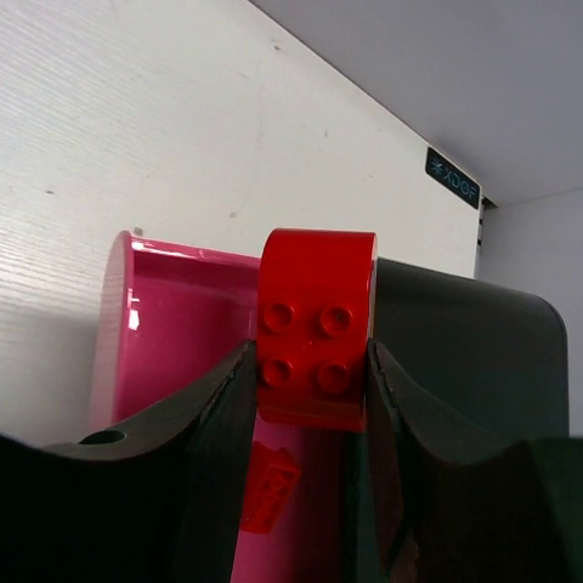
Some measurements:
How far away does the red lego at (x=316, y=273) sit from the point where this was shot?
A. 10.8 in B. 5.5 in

B. 5.5 in

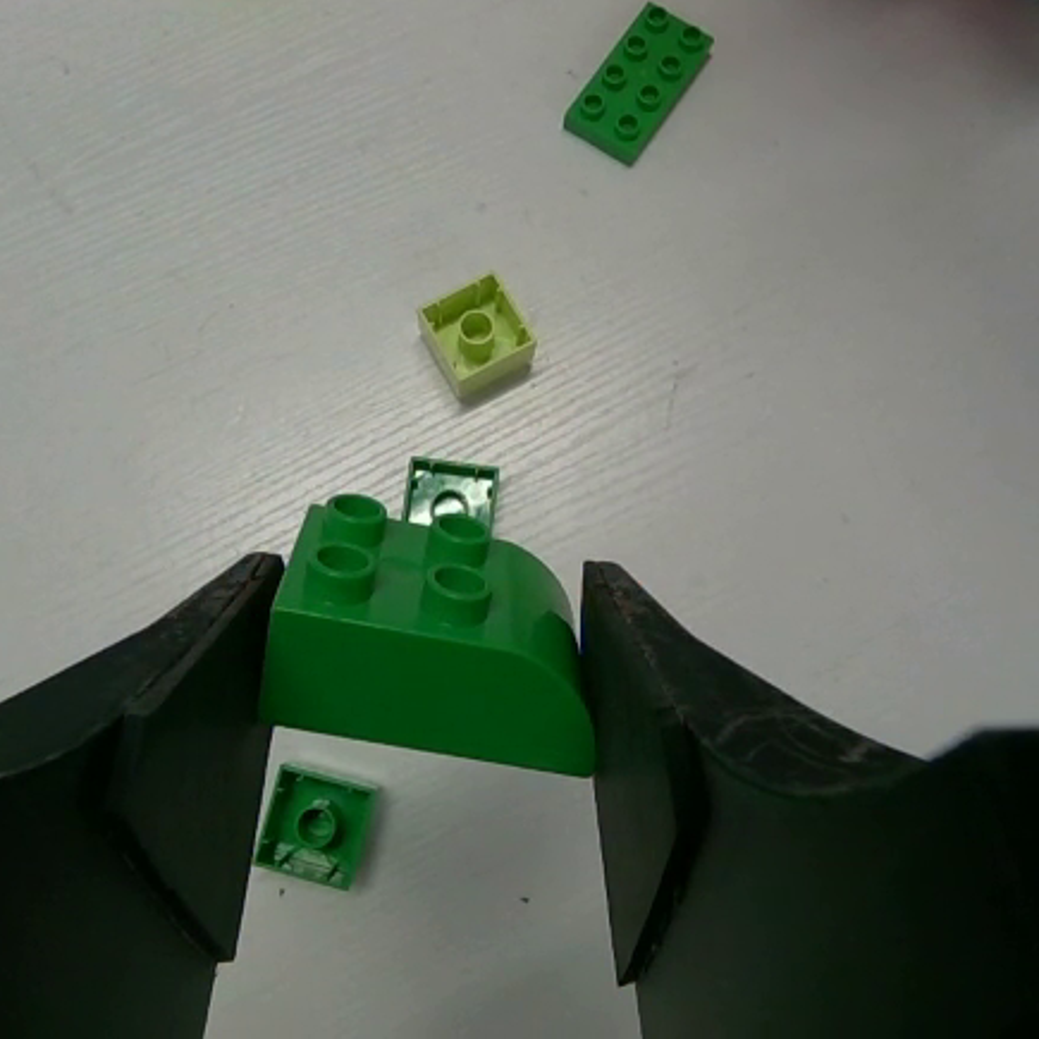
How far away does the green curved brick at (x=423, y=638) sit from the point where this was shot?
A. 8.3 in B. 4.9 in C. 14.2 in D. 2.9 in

B. 4.9 in

